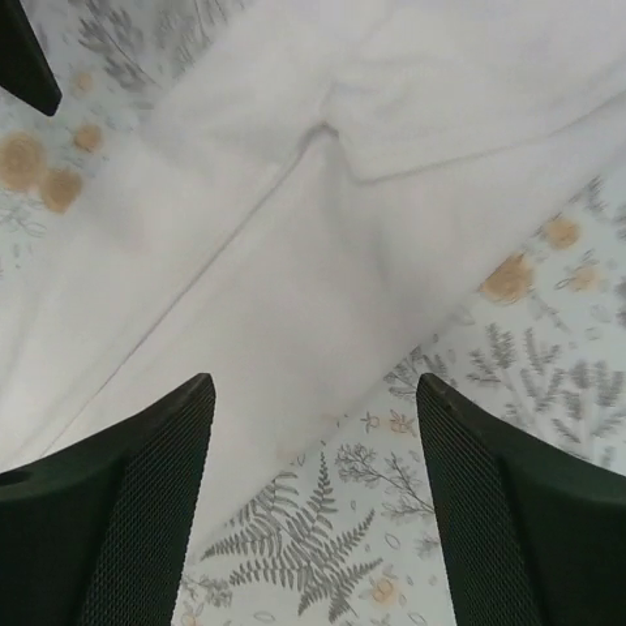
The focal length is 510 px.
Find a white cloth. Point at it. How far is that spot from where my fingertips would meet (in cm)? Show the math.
Where the fingertips would meet: pixel (313, 384), depth ~ 14.9 cm
White cloth: pixel (354, 157), depth ~ 29.3 cm
Forward = object depth - fingertip depth = 29.3 - 14.9 = 14.4 cm
Right of the fingertips ~ 2.2 cm
Down from the fingertips ~ -11.2 cm
Straight-line distance = sqrt(forward**2 + right**2 + down**2) = sqrt(14.4**2 + 2.2**2 + (-11.2)**2) = 18.4 cm
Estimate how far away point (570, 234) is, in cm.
27.4
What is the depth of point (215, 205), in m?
0.31
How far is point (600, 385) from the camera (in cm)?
27.1
